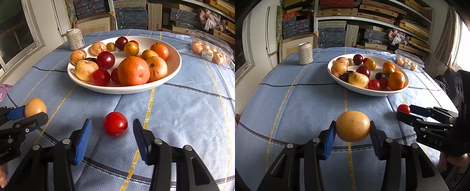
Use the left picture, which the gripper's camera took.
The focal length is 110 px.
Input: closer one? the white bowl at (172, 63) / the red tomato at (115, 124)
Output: the red tomato
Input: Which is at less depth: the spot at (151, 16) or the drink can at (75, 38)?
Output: the drink can at (75, 38)
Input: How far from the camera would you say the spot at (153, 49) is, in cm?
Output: approximately 20.8 centimeters
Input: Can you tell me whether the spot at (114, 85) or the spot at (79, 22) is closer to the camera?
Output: the spot at (114, 85)
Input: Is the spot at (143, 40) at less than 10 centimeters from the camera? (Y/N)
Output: N
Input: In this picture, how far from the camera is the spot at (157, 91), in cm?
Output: approximately 17.8 centimeters
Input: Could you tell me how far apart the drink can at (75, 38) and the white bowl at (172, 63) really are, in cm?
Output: approximately 36.3 centimeters
